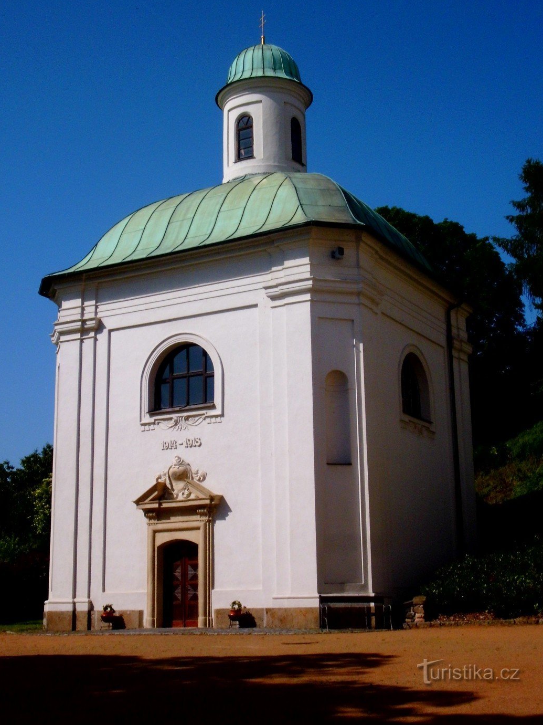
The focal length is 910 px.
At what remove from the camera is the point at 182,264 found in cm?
2071

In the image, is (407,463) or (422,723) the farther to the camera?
(407,463)

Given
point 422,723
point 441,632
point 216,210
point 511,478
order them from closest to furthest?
point 422,723
point 441,632
point 216,210
point 511,478

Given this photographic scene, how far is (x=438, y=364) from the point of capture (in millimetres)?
23851

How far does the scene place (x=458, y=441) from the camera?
78.6 feet

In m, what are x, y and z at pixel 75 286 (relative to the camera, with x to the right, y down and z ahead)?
(-4.73, -1.84, 22.00)

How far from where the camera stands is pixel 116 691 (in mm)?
8414

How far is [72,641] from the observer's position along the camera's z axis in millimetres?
15287

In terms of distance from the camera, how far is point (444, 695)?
302 inches

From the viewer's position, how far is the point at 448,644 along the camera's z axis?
38.6ft

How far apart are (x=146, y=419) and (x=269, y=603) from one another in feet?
16.5

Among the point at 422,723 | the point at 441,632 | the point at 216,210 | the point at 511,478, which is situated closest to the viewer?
the point at 422,723

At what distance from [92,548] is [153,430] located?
2.94 m

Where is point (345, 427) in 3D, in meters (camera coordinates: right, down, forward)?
(1.54, 1.33, 18.95)

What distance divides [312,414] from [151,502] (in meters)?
4.17

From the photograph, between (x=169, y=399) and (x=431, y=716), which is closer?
(x=431, y=716)

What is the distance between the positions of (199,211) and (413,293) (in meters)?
5.65

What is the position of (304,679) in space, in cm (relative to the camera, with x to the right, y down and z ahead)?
(31, 305, 886)

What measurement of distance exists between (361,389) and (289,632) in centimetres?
514

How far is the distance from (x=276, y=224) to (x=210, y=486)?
587cm

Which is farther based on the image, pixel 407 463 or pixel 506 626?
pixel 407 463

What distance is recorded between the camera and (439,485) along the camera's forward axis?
2264cm

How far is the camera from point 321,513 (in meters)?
18.0
